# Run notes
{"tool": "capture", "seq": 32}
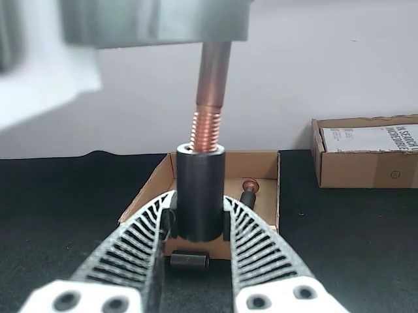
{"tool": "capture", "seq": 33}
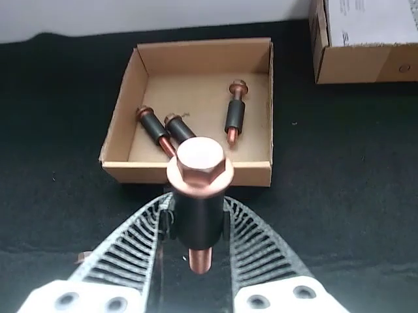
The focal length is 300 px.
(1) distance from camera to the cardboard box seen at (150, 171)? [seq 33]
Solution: 288 mm.
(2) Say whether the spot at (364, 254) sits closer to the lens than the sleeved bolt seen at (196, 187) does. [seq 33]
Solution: No.
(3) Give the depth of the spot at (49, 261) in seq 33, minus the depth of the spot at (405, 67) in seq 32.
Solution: -117 mm.
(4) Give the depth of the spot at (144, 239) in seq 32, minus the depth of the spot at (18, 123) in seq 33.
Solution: -309 mm.
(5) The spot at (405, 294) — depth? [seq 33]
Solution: 220 mm.
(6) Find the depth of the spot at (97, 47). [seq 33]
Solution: 456 mm.
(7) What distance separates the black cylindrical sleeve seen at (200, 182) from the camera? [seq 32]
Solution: 110 mm.
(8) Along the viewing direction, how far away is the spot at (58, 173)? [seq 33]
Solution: 348 mm.
